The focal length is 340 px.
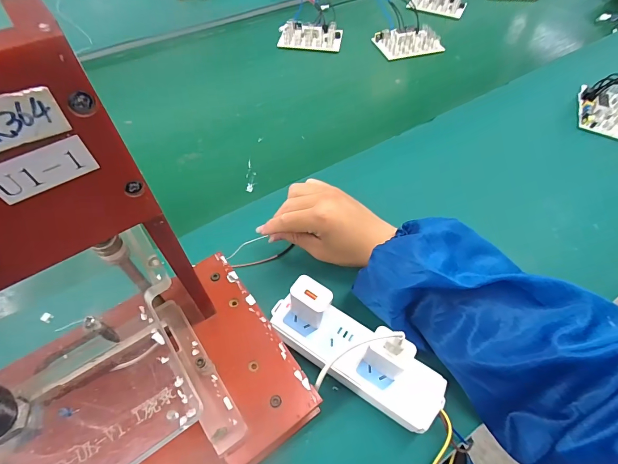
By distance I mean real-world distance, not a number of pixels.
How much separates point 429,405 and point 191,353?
0.687 ft

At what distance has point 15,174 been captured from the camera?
11.0cm

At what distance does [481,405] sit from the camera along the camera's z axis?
30.3 cm

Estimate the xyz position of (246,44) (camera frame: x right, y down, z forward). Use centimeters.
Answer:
(-12.8, -38.5, 69.9)

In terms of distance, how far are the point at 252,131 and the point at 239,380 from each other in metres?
0.42

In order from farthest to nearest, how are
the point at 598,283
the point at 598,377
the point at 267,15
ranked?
the point at 267,15
the point at 598,283
the point at 598,377

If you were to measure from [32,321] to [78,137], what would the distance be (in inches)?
12.76

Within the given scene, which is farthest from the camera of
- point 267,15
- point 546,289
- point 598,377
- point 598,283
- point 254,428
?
point 267,15

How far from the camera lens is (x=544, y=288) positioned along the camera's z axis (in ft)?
0.98

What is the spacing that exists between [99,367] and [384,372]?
23.2cm

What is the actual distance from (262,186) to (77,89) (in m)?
0.38

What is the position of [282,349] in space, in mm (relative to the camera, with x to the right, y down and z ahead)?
(-20, 89, 253)

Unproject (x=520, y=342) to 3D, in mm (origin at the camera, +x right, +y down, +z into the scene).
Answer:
(183, 96, 288)

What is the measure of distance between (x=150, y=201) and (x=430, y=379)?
0.28m

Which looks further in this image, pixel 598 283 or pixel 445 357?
pixel 598 283

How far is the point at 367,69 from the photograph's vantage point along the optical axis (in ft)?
2.21

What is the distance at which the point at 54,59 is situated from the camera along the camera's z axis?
3.75 inches

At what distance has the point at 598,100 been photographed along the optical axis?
0.55 metres

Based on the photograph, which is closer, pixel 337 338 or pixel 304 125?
pixel 337 338

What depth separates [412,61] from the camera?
2.215 feet

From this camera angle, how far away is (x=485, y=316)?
0.994 feet

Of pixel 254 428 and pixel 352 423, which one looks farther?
pixel 352 423

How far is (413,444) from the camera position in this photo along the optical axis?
1.007ft
